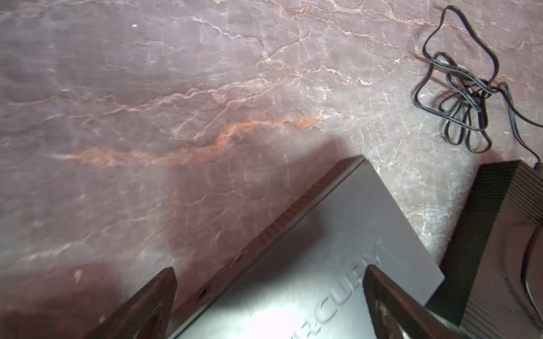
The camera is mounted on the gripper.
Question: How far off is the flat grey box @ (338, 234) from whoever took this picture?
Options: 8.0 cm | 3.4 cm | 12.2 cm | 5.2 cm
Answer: 12.2 cm

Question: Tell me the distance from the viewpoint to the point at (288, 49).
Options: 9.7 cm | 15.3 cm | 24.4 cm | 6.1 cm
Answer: 15.3 cm

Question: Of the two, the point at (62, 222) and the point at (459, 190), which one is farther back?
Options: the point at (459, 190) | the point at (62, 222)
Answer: the point at (459, 190)

